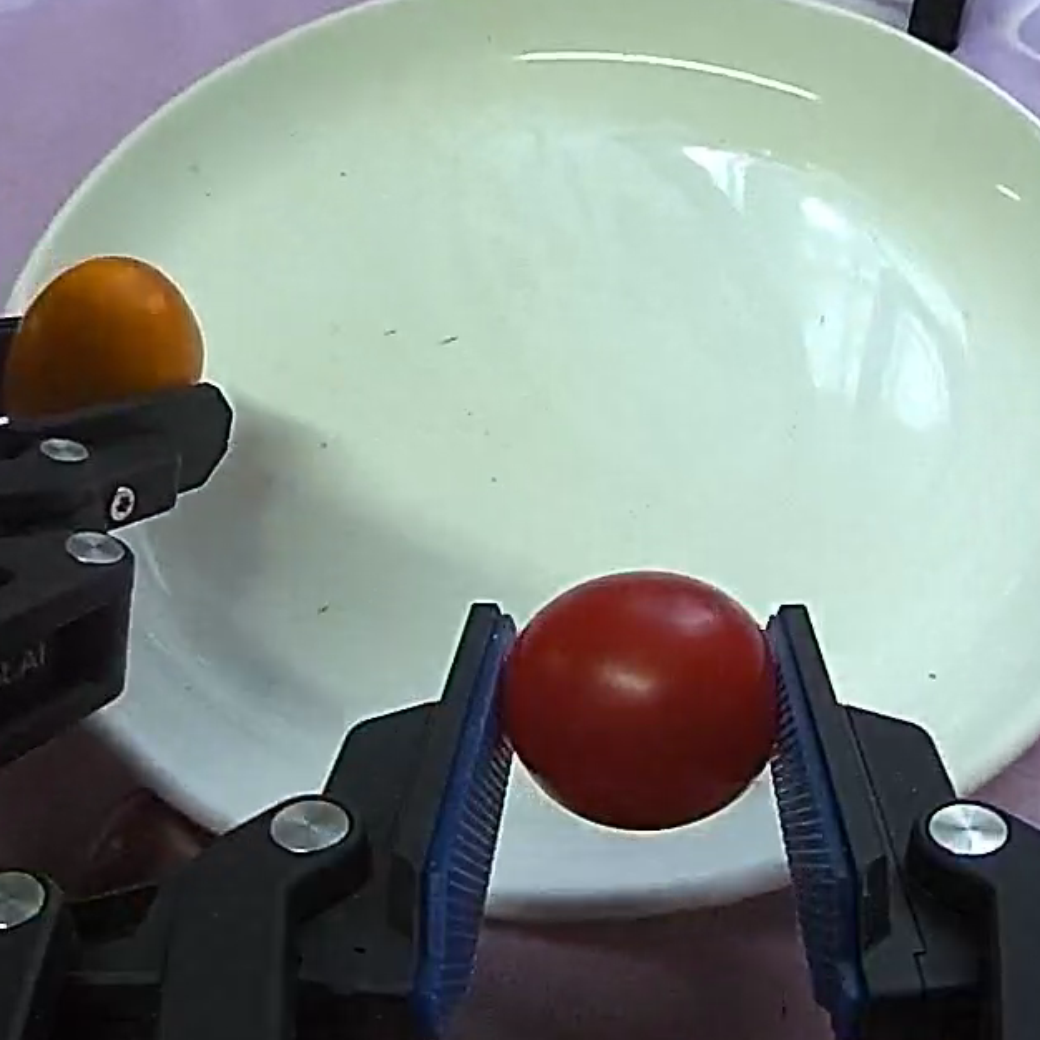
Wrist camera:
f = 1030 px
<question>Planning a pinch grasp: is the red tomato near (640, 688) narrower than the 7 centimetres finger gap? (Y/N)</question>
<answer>Y</answer>
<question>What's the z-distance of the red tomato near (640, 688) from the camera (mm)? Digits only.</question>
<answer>96</answer>
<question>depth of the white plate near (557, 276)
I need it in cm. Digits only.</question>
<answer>24.5</answer>
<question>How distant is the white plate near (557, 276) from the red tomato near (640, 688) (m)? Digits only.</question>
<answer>0.161</answer>
